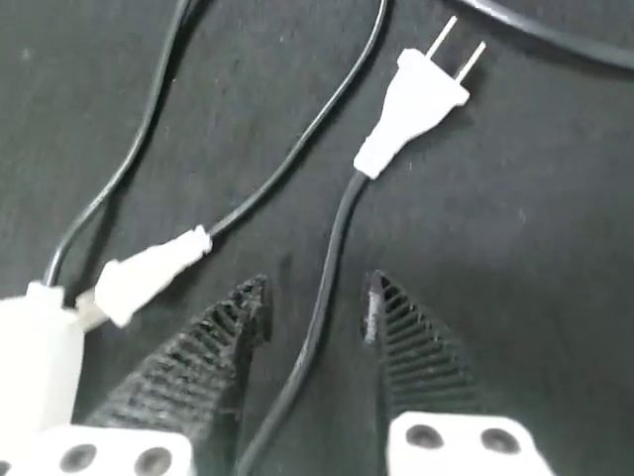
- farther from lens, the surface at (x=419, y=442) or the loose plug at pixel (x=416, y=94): The loose plug at pixel (x=416, y=94)
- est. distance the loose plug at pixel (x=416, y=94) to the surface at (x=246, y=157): 6.1 centimetres
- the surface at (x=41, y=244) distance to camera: 17.3 centimetres
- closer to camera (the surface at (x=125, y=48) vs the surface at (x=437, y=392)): The surface at (x=437, y=392)
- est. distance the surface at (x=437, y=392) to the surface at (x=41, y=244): 15.6 centimetres
